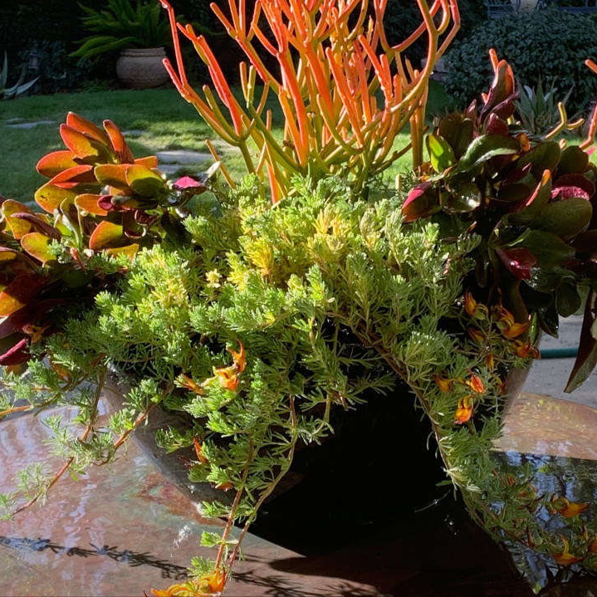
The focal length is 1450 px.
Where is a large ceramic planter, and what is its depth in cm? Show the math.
Position in the image: (327, 472)
Opposite edges: (140, 447), (444, 477)
Size in pixels = √((444 − 140)² + (477 − 447)²) = 305 px
Actual size ≈ 34.1 cm
Depth = focal length × actual size ÷ size in pixels = 1450 × 34.1 ÷ 305 = 162.1 cm
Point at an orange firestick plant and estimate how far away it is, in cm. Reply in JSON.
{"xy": [319, 41], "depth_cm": 163.3}
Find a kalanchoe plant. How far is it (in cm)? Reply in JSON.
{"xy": [22, 254], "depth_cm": 160.5}
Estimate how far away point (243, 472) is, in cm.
156.0
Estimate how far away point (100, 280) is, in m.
1.626
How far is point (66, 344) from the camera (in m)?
1.596
